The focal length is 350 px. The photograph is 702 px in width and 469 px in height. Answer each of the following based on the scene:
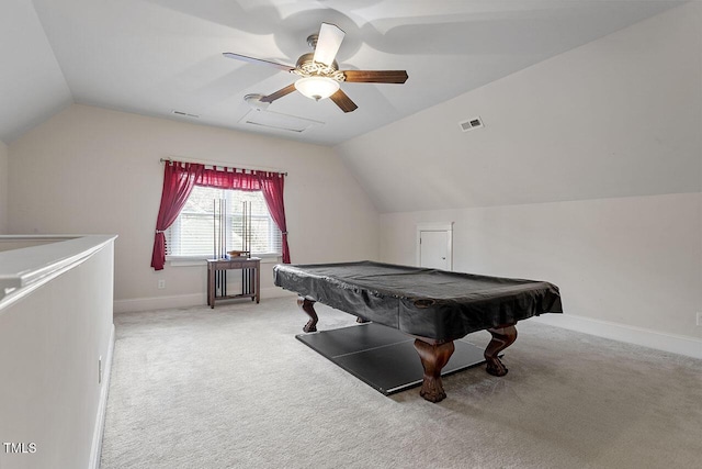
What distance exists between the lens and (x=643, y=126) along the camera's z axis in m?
3.04

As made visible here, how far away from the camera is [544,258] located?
4301 millimetres

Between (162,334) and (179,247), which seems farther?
(179,247)

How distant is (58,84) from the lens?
11.3 ft

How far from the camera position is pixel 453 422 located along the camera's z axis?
6.48 feet

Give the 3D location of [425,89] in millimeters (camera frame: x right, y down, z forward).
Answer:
(774, -1513, 3676)

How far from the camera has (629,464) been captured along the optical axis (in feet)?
5.39

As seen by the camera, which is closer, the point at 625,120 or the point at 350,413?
the point at 350,413

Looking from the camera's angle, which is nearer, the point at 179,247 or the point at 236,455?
the point at 236,455

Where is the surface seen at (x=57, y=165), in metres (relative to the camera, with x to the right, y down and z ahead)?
(-3.43, -0.81, 4.11)

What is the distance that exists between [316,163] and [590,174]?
12.9ft

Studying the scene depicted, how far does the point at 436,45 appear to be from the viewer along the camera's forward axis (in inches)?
111

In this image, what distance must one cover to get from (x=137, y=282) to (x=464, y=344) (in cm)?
405

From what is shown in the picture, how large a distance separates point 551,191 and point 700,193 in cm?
126

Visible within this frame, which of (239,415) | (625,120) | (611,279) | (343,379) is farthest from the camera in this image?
(611,279)

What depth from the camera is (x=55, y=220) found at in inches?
162

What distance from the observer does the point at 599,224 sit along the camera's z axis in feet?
12.6

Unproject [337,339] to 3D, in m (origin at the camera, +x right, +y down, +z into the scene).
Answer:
(-0.13, 1.01, 3.36)

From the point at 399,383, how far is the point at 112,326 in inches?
114

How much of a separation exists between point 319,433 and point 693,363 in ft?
10.6

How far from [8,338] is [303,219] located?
539 cm

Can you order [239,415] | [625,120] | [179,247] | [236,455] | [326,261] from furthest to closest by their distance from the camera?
[326,261] > [179,247] > [625,120] > [239,415] > [236,455]

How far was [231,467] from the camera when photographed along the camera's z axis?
62.8 inches
